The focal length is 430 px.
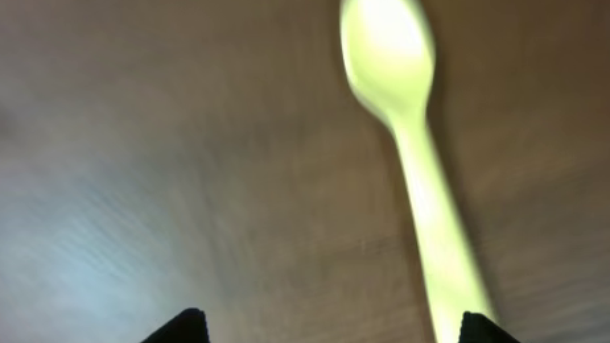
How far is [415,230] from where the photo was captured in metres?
0.17

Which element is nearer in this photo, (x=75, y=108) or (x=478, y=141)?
(x=478, y=141)

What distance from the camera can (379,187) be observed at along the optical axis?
17.1 centimetres

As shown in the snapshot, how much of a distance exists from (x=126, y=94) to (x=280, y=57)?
7.2 cm

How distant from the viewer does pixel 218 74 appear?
0.619ft

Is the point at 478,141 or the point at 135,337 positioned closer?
the point at 478,141

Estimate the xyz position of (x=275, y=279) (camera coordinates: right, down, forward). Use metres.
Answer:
(-0.012, 0.044, 0.176)

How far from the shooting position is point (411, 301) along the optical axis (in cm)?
16.4

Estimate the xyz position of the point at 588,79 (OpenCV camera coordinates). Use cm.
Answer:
(11.0, -3.6, 15.9)

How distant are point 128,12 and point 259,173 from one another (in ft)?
0.32

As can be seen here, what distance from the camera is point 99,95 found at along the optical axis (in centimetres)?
19.9

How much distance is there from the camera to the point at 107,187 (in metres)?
0.19

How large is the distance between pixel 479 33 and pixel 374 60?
1.72 inches

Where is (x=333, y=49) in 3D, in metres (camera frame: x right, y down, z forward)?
(0.012, -0.051, 0.180)

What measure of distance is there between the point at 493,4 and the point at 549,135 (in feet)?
0.19

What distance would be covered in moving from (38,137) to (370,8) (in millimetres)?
160

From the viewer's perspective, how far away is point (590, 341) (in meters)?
0.15

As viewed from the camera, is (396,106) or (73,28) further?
(73,28)

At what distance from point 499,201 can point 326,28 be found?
0.327ft

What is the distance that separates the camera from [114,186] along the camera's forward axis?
0.636ft

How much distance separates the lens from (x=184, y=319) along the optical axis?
0.09m
